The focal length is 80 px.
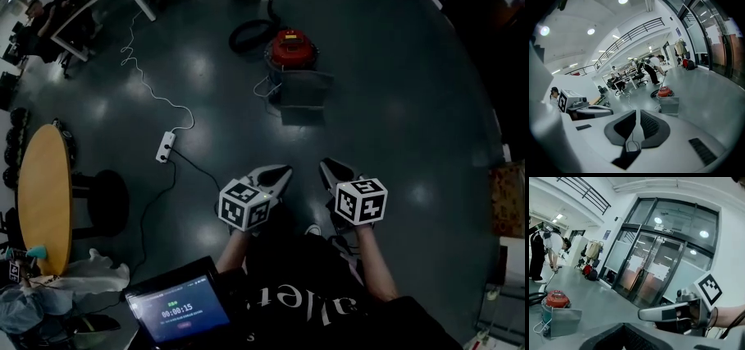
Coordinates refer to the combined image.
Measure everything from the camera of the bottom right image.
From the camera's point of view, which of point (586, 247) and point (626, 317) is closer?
point (626, 317)

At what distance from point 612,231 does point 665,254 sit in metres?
2.33

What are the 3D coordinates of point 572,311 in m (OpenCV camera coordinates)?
(-0.586, 0.421, 0.489)

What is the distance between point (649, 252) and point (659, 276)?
883mm

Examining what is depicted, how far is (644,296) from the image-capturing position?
244.1 cm

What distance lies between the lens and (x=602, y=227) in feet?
12.15

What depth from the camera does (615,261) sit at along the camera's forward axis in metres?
3.27

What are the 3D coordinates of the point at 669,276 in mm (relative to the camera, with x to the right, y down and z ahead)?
(995, 353, 2368)

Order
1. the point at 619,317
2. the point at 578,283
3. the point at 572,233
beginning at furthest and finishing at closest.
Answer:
1. the point at 572,233
2. the point at 578,283
3. the point at 619,317

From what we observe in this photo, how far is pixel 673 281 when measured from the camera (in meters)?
2.33

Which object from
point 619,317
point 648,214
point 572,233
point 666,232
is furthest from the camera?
point 572,233

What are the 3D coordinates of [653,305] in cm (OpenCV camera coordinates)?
(56.3, 127.9, 224.6)

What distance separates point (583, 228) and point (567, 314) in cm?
620.1

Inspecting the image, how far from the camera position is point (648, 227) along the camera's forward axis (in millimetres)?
3027

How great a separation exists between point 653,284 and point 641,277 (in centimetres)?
46.6

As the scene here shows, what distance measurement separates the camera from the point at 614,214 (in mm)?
3633

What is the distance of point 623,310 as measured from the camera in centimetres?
177.2

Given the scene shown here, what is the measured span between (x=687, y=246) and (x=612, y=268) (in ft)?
9.29

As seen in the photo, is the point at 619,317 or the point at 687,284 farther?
the point at 687,284

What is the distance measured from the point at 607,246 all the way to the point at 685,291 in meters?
3.45

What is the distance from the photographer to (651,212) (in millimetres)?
3437

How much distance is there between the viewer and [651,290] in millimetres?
2433

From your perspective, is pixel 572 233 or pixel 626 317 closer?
pixel 626 317
